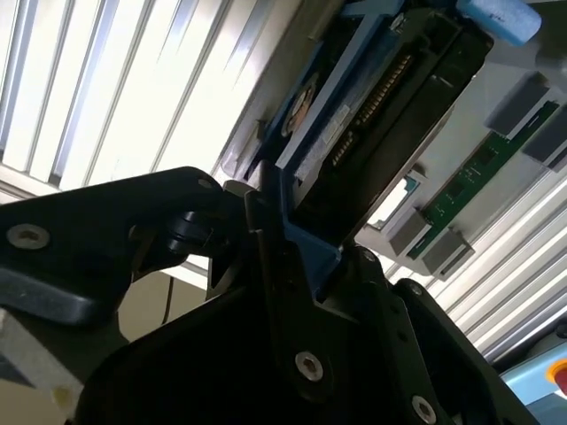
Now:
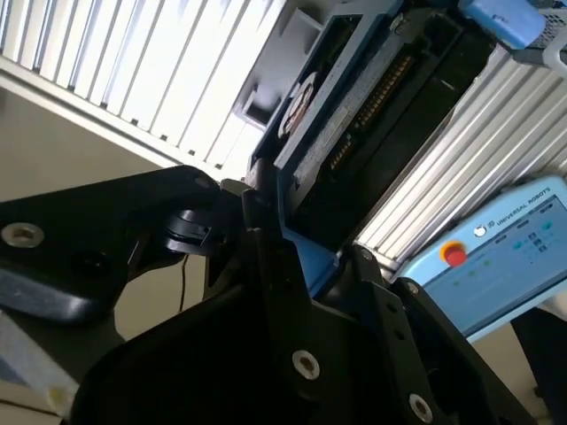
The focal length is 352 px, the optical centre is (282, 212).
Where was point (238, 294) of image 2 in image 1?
on the gripper
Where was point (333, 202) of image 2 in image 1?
moved
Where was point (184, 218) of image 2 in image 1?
moved
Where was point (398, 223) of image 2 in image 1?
[477, 323]
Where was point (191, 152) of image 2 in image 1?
hidden
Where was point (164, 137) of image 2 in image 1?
hidden
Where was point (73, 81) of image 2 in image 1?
out of view
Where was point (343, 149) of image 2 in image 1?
moved
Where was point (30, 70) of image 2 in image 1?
out of view
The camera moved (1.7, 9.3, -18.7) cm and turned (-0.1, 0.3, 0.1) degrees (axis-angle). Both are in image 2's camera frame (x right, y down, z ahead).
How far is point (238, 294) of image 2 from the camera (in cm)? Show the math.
Match in image 1: it moves with the camera, so can't triangulate
Estimated depth ≈ 8.3 cm
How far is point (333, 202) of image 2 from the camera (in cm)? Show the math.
Match in image 1: it moved, so can't triangulate
Estimated depth ≈ 12.3 cm
